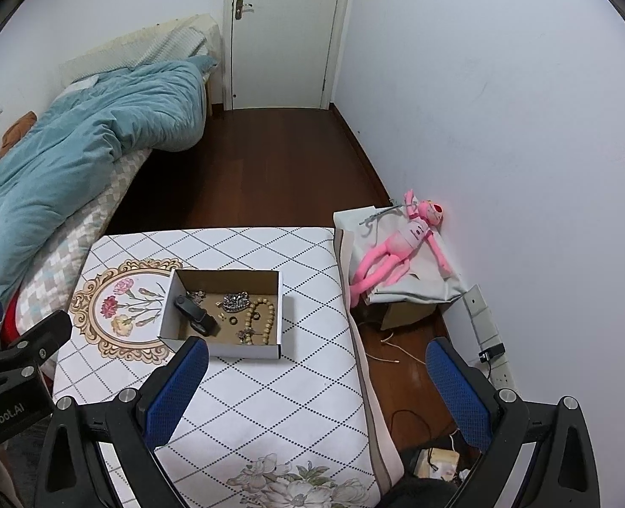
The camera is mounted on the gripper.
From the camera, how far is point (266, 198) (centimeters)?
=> 127.1 cm.
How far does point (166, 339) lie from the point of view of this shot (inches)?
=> 12.2 in.
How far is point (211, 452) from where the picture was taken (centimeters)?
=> 27.5 cm.
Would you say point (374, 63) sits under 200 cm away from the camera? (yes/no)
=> Yes.
